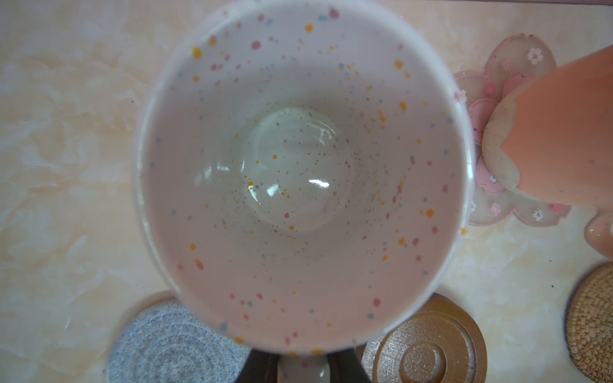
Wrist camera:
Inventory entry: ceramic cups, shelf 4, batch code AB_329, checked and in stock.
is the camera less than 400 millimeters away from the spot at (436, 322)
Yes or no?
Yes.
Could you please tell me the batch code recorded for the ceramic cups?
The batch code recorded for the ceramic cups is AB_329.
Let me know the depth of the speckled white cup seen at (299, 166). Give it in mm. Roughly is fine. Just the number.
135
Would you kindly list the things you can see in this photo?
I can see a large cup held by a dark gripper, part of another cup-like object, a flower-shaped coaster, a round textured coaster, a round ridged disc and a round woven mat on a marbled surface.
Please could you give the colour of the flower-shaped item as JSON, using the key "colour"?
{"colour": "pink"}
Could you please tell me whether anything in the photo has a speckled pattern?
Yes, the large cup in the middle is covered in small speckles.
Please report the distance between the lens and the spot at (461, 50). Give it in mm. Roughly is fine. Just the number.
179
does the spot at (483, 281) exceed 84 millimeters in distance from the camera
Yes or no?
Yes.
